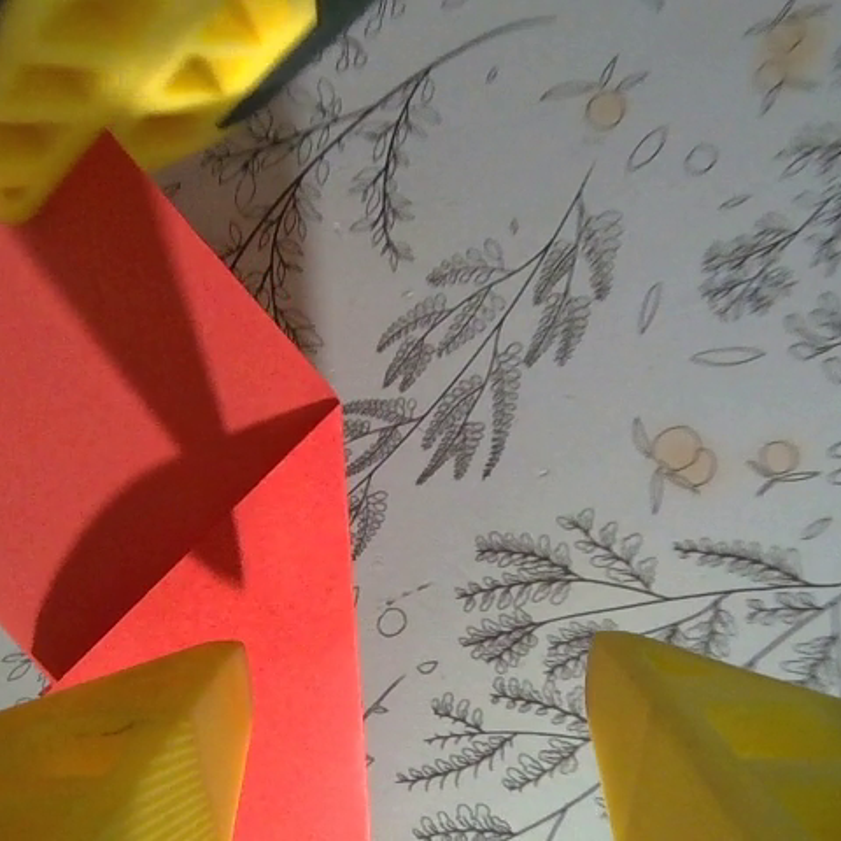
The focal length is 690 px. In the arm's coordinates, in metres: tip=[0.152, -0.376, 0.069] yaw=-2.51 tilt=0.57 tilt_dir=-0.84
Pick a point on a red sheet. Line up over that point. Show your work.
Red sheet: pixel (65, 438)
Going straight down, the gripper lands at: (431, 611)
Gap right in the image ≈ -0.057 m
Gap up in the image ≈ 0.034 m
Image right, in the arm's axes = (cos(yaw), sin(yaw)) = (cos(-2.51), sin(-2.51)) = (-0.807, -0.590)
Image up, in the arm's axes = (-sin(yaw), cos(yaw)) = (0.590, -0.807)
Move = gap right * image right + gap up * image up = -0.057 * (-0.807, -0.590) + 0.034 * (0.590, -0.807) = (0.066, 0.006) m
New position = tip + move = (0.152, -0.376) + (0.066, 0.006) = (0.218, -0.370) m
Length of the move = sqrt(0.066^2 + 0.006^2) = 0.066 m
Lined up before moving (within 0.02 m)? 0.066 >= 0.02, so no
